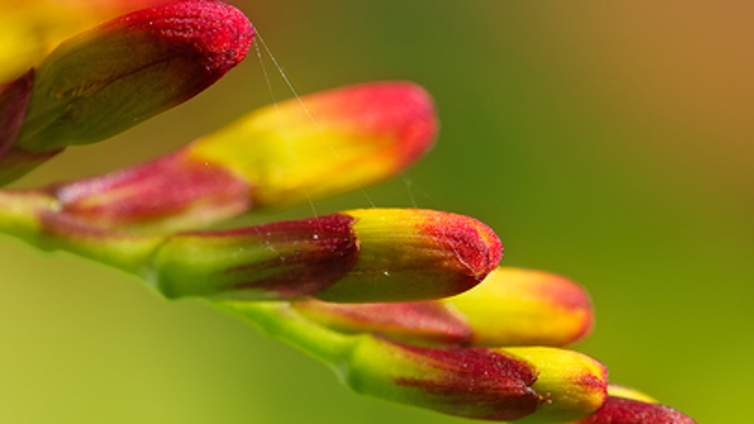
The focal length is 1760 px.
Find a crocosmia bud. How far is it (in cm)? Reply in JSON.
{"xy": [332, 258], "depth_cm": 8.3}
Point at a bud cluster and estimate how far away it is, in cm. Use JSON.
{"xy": [84, 84], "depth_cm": 8.4}
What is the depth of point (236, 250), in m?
0.086
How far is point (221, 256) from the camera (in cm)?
8.7
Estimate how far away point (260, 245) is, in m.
0.085
